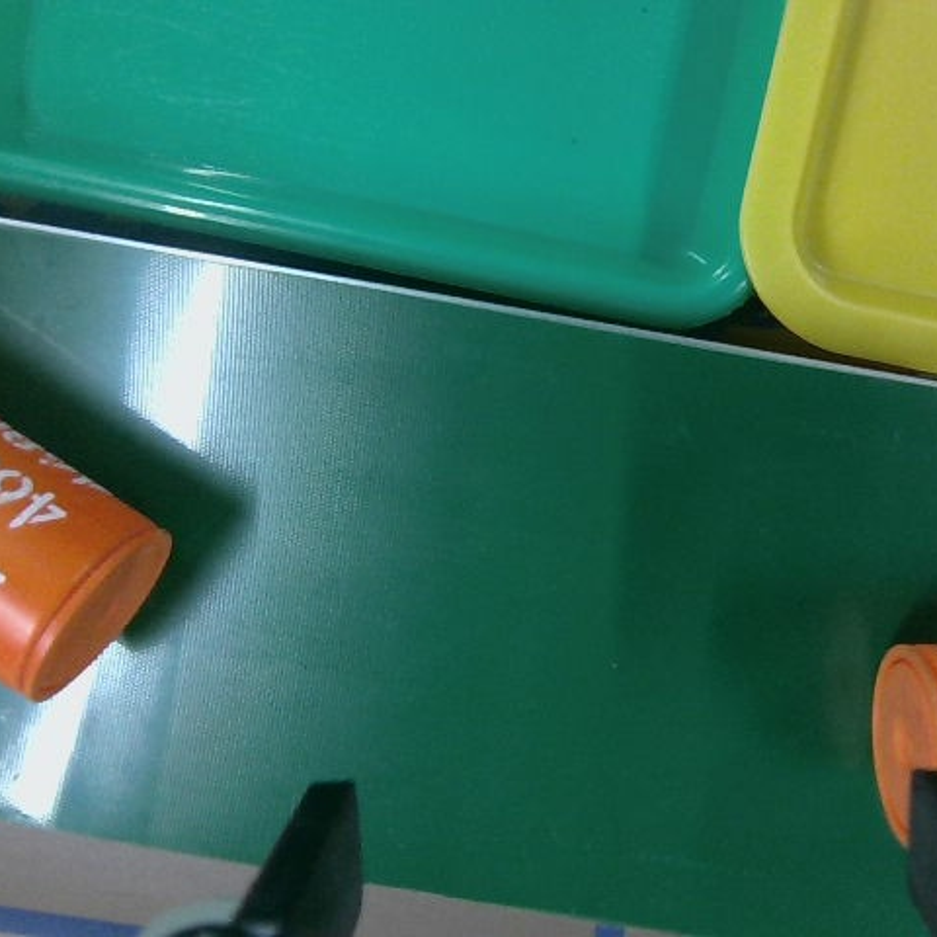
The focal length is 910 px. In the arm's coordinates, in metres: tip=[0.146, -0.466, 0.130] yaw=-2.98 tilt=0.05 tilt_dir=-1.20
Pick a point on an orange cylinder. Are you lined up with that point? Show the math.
Orange cylinder: at (45, 565)
Where the gripper would land: (612, 686)
Error right in the picture ≈ -0.116 m
Error up in the picture ≈ 0.039 m
Picture right, in the arm's axes = (cos(yaw), sin(yaw)) = (cos(-2.98), sin(-2.98)) = (-0.987, -0.161)
Picture up, in the arm's axes = (-sin(yaw), cos(yaw)) = (0.161, -0.987)
Move = error right × picture right + error up × picture up = -0.116 × (-0.987, -0.161) + 0.039 × (0.161, -0.987) = (0.121, -0.020) m
New position = tip + move = (0.146, -0.466) + (0.121, -0.020) = (0.267, -0.486) m
Length of the move = √(0.121² + (-0.020)²) = 0.123 m
Lined up (within 0.02 m)? 0.123 ≥ 0.02, so no
